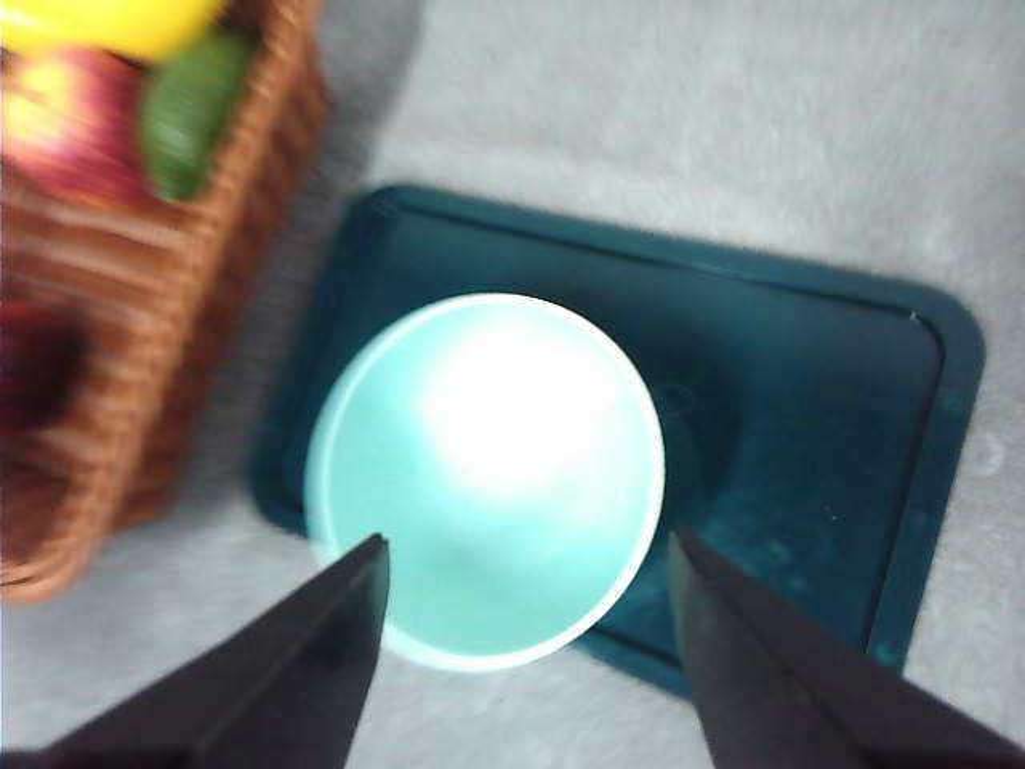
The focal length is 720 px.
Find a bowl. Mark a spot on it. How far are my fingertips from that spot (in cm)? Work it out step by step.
Where the fingertips would meet: at (530, 555), depth ~ 12.3 cm
Bowl: at (486, 478), depth ~ 29.6 cm
Forward = object depth - fingertip depth = 29.6 - 12.3 = 17.3 cm
Right of the fingertips ~ -1.7 cm
Down from the fingertips ~ 1.0 cm
Total distance = sqrt(forward**2 + right**2 + down**2) = sqrt(17.3**2 + (-1.7)**2 + 1.0**2) = 17.4 cm
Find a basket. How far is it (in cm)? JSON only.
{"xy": [162, 335], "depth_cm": 28.3}
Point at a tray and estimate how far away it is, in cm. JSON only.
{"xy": [801, 417], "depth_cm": 26.4}
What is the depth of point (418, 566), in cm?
26.7
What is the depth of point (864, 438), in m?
0.256
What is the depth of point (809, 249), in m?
0.278
